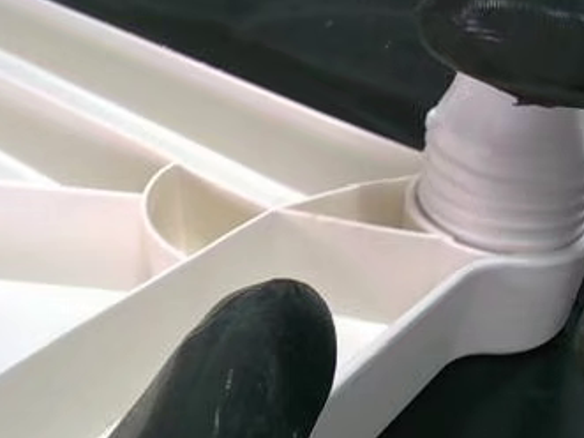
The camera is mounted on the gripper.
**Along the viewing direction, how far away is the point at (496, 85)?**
14.1 cm.

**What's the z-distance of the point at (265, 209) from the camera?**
19.8 cm.

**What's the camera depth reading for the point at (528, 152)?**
16.7 cm.

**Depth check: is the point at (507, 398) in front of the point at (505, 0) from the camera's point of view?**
No.

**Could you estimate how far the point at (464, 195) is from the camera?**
17.7 cm.

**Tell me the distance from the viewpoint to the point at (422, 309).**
16.3 cm.

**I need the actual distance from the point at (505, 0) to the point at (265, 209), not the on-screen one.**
9.1 cm.

